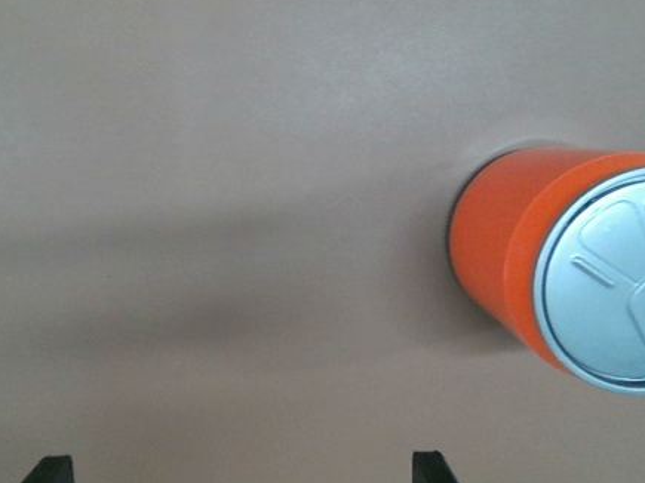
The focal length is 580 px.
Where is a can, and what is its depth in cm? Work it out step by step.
Position in the image: (610, 258)
Opposite edges: (601, 150), (601, 385)
Size in the image = 385 - 150 = 235 px
True size ≈ 17.3 cm
Distance from the camera = focal length · true size / size in the image = 580 · 17.3 / 235 = 42.7 cm
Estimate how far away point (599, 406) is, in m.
0.639
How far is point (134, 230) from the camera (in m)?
0.611
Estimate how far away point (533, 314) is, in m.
0.408
